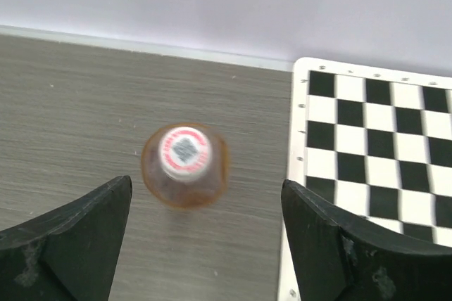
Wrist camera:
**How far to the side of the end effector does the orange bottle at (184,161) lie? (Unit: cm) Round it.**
Left by 2 centimetres.

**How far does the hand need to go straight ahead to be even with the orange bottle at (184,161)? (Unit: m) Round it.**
Approximately 0.10 metres.

